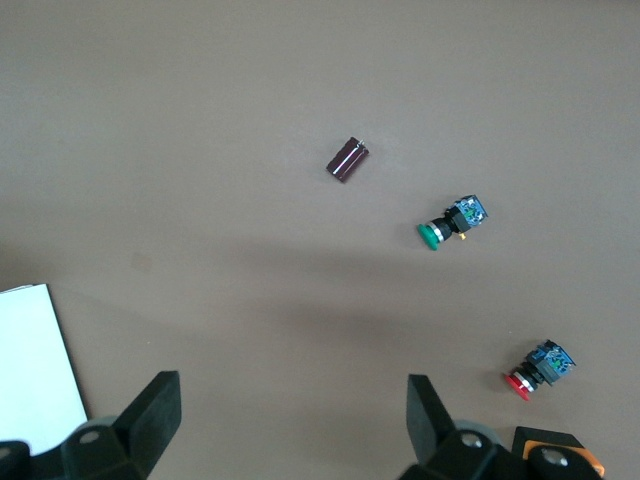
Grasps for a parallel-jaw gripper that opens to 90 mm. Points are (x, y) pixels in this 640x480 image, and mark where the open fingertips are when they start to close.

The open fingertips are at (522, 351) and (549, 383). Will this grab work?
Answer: Yes

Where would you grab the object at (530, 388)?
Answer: [[506, 386], [565, 347]]

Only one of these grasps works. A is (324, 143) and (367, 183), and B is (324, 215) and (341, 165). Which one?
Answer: A

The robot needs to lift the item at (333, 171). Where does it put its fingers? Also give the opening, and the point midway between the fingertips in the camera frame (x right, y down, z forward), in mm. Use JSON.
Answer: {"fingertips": [[333, 147], [362, 173]], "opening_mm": 50, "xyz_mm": [32, -103, 495]}

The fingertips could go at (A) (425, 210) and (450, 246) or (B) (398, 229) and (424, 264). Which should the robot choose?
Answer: A

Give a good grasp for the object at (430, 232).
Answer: [[438, 203], [464, 244]]

